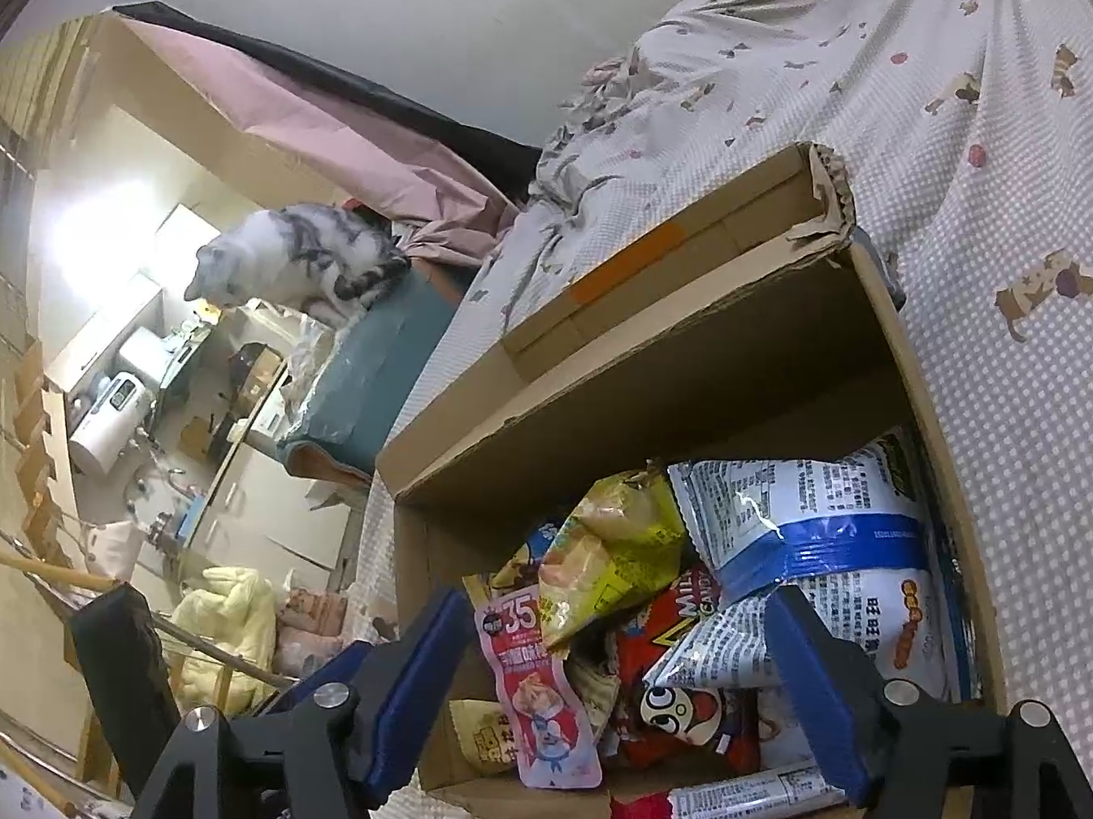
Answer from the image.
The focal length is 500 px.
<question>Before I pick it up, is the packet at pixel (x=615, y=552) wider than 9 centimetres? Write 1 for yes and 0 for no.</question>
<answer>0</answer>
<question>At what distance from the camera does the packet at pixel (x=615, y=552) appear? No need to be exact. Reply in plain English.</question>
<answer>Along the camera's viewing axis, the packet at pixel (x=615, y=552) is 21 centimetres out.</answer>
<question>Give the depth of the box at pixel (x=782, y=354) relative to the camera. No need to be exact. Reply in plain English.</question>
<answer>The box at pixel (x=782, y=354) sits 19 centimetres from the camera.</answer>
